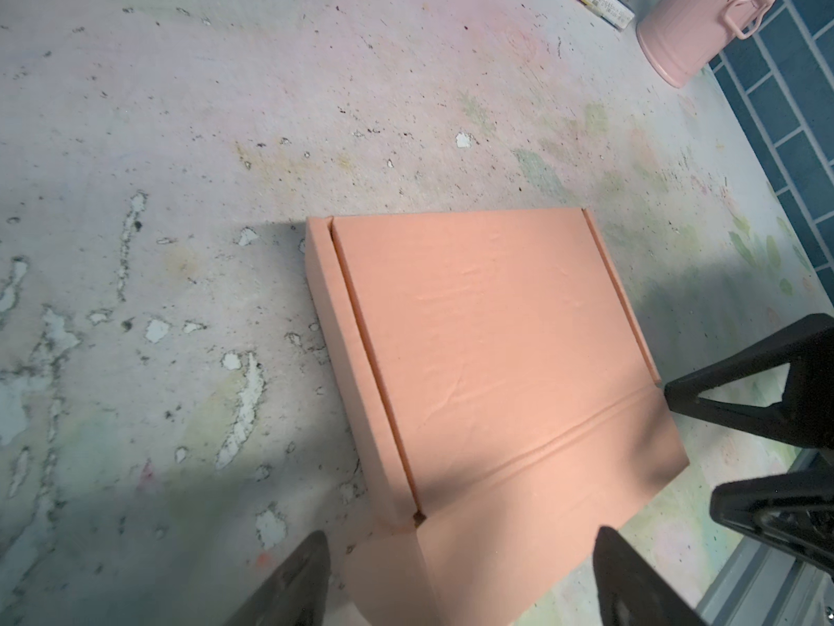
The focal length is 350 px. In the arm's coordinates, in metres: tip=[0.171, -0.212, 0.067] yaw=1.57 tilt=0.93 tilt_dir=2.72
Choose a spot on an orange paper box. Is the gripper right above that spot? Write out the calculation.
Orange paper box: at (519, 442)
Spot straight below the gripper: (426, 537)
Error right in the image: about 0.038 m
Error up in the image: about 0.028 m
Image right, in the arm's axes = (cos(yaw), sin(yaw)) = (cos(1.57), sin(1.57)) = (0.001, 1.000)
Image up, in the arm's axes = (-sin(yaw), cos(yaw)) = (-1.000, 0.001)
Move = error right * image right + error up * image up = 0.038 * (0.001, 1.000) + 0.028 * (-1.000, 0.001) = (-0.028, 0.038) m
New position = tip + move = (0.171, -0.212) + (-0.028, 0.038) = (0.143, -0.174) m
Distance to move = sqrt((-0.028)^2 + 0.038^2) = 0.047 m
Lined up (within 0.02 m)? 0.047 >= 0.02, so no
